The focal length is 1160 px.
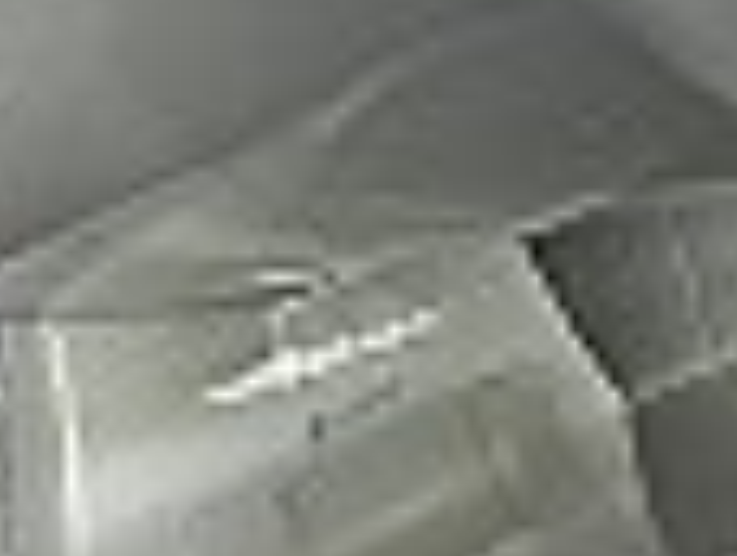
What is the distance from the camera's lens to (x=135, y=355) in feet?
1.416

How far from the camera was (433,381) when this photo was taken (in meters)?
0.493

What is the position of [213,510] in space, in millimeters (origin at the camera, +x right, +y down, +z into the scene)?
(-55, 83, 426)

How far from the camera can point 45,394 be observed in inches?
16.39

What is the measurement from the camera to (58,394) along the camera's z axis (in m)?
0.416

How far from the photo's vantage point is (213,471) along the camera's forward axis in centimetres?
43.3

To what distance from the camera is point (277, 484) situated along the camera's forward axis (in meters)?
0.444

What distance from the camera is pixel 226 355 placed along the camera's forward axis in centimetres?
45.0

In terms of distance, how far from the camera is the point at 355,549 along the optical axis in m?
0.452

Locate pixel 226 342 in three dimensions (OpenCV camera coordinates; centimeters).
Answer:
(-5.3, 2.4, 45.0)

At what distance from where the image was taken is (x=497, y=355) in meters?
0.516
